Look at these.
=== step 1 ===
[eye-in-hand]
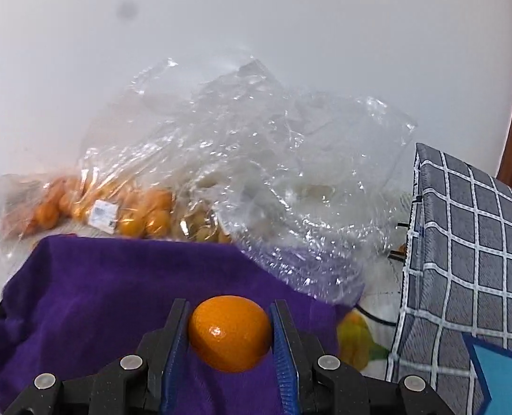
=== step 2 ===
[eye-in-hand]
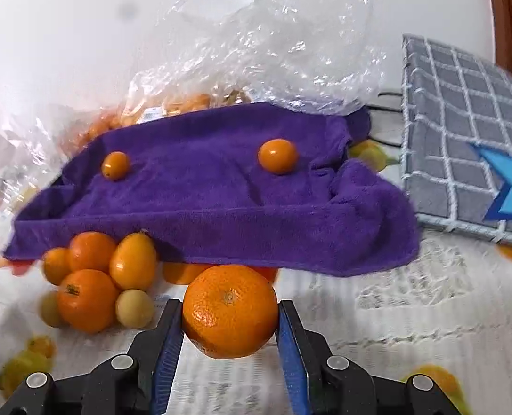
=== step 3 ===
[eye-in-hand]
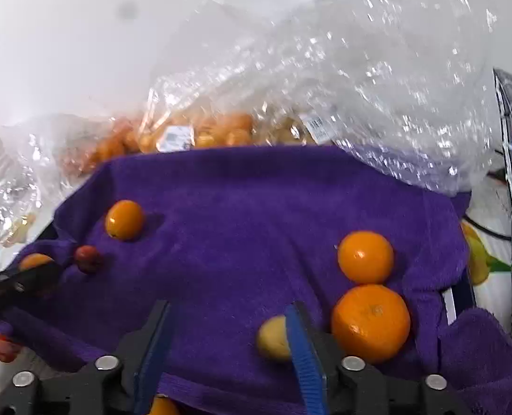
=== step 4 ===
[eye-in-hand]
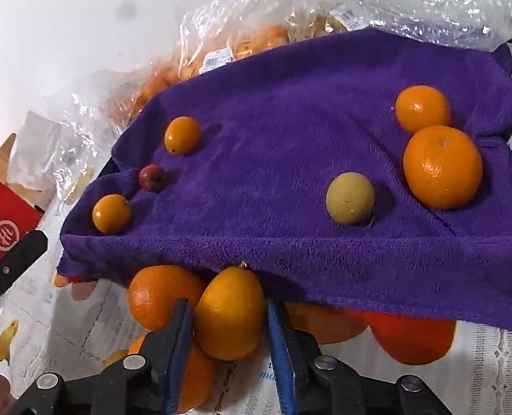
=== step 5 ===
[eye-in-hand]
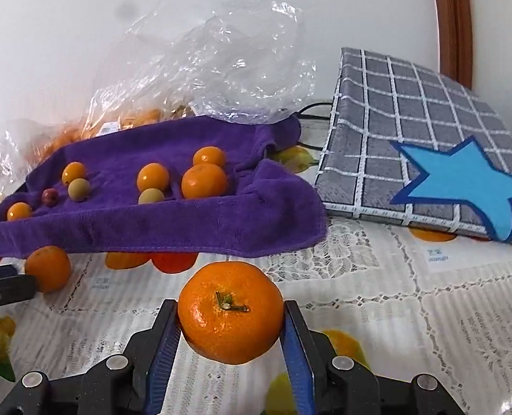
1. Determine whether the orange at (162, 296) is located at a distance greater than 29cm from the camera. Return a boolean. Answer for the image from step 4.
False
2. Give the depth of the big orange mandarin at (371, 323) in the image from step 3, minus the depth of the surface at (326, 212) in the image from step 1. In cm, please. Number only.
-14.8
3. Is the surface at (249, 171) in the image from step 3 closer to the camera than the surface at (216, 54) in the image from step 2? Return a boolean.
True
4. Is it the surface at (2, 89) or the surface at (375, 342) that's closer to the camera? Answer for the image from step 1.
surface at (375, 342)
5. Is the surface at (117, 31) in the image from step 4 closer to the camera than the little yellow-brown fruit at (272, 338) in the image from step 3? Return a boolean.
False
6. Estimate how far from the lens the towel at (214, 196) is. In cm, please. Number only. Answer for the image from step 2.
24.8
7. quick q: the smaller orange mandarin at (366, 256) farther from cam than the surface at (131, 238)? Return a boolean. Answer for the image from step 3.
False
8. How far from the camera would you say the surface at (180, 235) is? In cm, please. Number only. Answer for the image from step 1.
32.2
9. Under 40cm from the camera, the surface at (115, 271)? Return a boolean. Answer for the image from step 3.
True
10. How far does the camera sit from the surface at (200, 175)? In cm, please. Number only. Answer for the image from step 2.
28.1
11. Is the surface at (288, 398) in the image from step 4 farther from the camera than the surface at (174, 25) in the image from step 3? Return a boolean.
False
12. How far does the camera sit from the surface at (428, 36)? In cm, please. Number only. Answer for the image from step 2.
38.5
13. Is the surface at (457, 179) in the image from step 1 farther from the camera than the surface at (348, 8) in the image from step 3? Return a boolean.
True
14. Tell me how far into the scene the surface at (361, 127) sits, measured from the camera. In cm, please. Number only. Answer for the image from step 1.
20.4
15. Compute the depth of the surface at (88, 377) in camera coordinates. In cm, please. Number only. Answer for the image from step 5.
6.0
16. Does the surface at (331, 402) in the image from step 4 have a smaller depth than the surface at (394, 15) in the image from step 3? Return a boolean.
True
